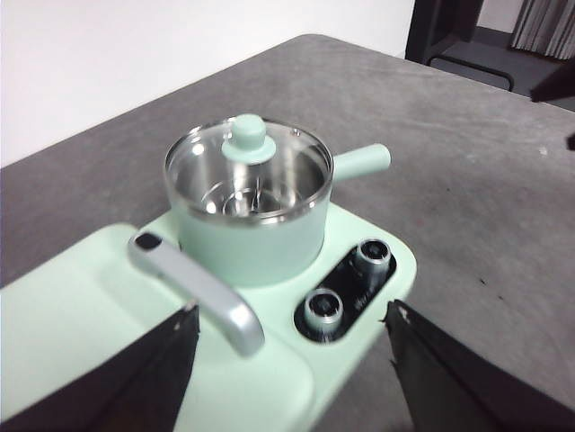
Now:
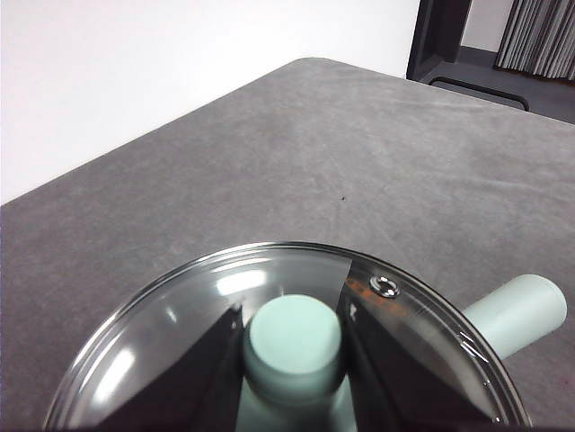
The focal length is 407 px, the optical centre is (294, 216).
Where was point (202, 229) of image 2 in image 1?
hidden
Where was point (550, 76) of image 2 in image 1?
[561, 57]
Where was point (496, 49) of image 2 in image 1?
[510, 31]
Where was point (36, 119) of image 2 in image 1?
[120, 69]
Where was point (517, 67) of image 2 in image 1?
[530, 49]
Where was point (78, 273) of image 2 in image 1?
[149, 160]
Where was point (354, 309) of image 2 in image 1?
on the gripper
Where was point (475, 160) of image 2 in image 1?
[413, 110]
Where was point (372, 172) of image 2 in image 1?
[338, 114]
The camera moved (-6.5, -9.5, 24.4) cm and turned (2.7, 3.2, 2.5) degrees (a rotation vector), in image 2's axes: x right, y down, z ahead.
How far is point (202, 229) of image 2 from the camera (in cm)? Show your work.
In image 1: hidden, so can't triangulate
Estimated depth: about 41.2 cm
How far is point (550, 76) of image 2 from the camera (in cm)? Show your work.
In image 1: (561, 57)
Lens distortion: small
Without the rotation = (561, 57) rotated by (-2.7, -3.2, -2.5) degrees = (519, 73)
Parallax in x = 519 - 550 = -31 px
Pixels from centre = 519 - 294 = 225 px
Depth = (focal length * move right - pixels from centre * move ahead) / parallax = (407 * (-6.5) - 225 * 24.4) / (-31) = (-2645.5 - 5490) / (-31) = -8135.5 / (-31) = 262.4 cm
